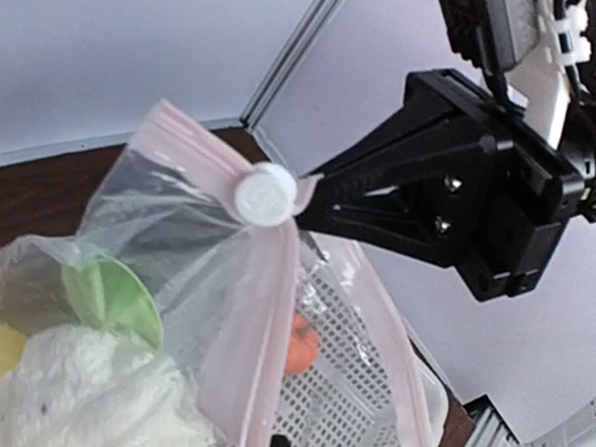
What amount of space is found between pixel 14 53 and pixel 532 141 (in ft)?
1.766

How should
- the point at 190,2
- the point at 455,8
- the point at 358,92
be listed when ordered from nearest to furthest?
the point at 455,8, the point at 190,2, the point at 358,92

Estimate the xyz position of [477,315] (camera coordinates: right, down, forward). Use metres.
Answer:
(0.309, 0.155, 0.738)

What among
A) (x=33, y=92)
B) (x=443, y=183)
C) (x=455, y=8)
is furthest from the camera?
(x=33, y=92)

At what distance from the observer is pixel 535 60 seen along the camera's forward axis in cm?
15.6

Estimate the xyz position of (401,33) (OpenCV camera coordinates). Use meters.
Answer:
(0.175, -0.311, 0.705)

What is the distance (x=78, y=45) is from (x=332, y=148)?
481mm

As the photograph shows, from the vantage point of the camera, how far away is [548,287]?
65.3cm

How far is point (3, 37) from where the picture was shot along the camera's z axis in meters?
0.419

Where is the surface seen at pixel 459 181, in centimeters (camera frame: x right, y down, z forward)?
(6.3, -1.6, 17.1)

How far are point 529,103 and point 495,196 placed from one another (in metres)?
0.042

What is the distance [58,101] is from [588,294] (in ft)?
2.722

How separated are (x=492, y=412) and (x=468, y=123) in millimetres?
765

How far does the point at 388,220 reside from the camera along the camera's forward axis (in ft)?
0.634

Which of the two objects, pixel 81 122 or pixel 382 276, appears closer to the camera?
pixel 81 122

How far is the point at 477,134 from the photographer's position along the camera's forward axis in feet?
0.534

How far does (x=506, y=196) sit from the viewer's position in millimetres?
172

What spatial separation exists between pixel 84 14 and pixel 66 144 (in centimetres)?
21.4

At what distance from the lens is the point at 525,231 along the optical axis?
16.6 cm

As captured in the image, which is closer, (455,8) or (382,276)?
(455,8)

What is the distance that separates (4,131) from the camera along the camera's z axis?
0.524 m

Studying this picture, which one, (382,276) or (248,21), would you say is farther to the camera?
(382,276)

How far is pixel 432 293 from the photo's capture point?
77.9cm
